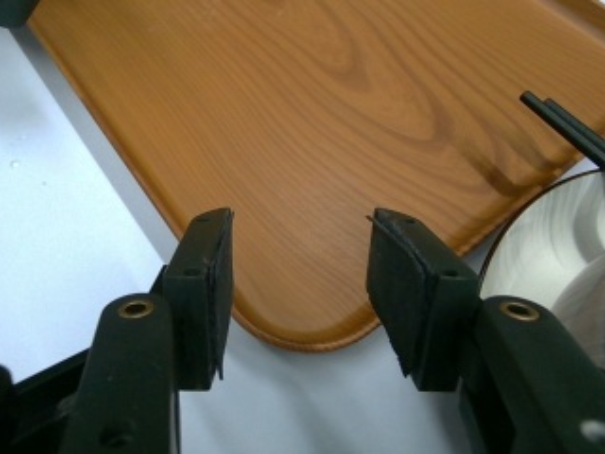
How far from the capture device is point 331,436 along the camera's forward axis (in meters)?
0.136

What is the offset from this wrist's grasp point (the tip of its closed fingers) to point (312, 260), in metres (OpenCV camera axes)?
(0.005, 0.004, 0.047)

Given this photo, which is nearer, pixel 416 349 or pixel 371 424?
pixel 416 349

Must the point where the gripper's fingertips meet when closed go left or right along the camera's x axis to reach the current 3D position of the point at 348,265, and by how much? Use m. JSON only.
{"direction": "right", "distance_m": 0.019}

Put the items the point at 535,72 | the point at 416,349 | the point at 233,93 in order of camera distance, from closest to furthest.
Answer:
the point at 416,349
the point at 233,93
the point at 535,72

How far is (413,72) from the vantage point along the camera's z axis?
0.213 metres

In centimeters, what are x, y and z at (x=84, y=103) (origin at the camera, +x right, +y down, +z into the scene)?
(-9.4, -5.3, 16.8)

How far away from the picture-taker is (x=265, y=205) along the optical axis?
0.551ft

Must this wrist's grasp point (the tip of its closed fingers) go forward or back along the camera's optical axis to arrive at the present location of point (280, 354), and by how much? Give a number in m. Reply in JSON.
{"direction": "forward", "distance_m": 0.032}

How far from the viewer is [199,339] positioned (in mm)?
74

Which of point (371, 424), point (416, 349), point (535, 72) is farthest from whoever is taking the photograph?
point (535, 72)

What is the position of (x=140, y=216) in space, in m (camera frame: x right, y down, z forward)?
(-0.066, -0.004, 0.161)

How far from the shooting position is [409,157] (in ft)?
0.618

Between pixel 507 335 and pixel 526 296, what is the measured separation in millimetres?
102

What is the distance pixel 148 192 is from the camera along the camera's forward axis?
6.00 inches

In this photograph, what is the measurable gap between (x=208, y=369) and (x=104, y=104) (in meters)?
0.153

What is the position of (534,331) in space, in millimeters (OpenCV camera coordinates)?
(36, 17, 68)

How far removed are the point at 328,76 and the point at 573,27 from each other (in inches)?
5.97

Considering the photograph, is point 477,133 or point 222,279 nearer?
point 222,279

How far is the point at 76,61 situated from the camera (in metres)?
0.190

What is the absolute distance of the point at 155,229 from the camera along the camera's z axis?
15.9cm

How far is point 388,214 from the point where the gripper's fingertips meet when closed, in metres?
0.027

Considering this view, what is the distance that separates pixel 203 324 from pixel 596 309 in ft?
0.268

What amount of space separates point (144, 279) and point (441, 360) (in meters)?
0.112

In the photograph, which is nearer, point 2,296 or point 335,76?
point 2,296

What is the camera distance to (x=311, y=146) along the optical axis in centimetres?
18.4

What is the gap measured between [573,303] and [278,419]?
3.59 inches
